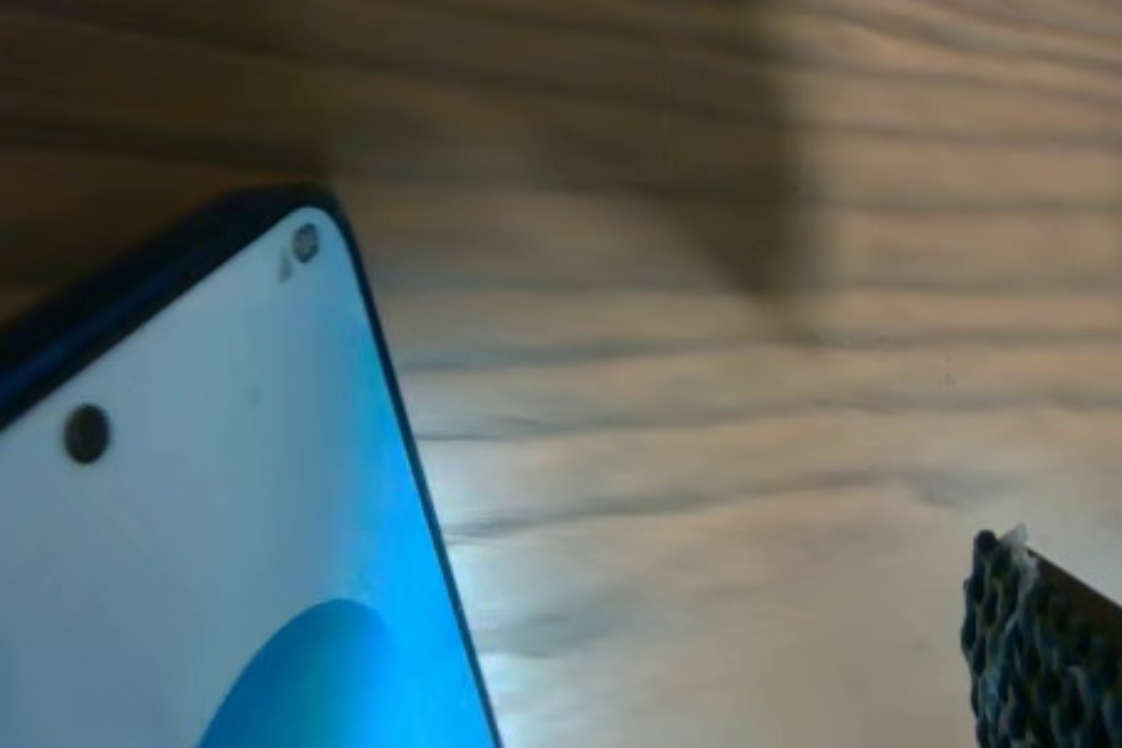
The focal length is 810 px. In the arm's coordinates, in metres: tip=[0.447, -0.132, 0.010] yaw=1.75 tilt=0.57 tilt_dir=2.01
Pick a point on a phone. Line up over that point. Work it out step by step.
Phone: pixel (58, 439)
Spot straight below the gripper: (575, 502)
Error right in the image ≈ -0.051 m
Error up in the image ≈ 0.036 m
Image right, in the arm's axes = (cos(yaw), sin(yaw)) = (cos(1.75), sin(1.75)) = (-0.178, 0.984)
Image up, in the arm's axes = (-sin(yaw), cos(yaw)) = (-0.984, -0.178)
Move = error right * image right + error up * image up = -0.051 * (-0.178, 0.984) + 0.036 * (-0.984, -0.178) = (-0.026, -0.057) m
Goal = tip + move = (0.447, -0.132) + (-0.026, -0.057) = (0.421, -0.189) m
Length of the move = sqrt((-0.026)^2 + (-0.057)^2) = 0.063 m
Lined up before moving (within 0.02 m)? 0.063 >= 0.02, so no
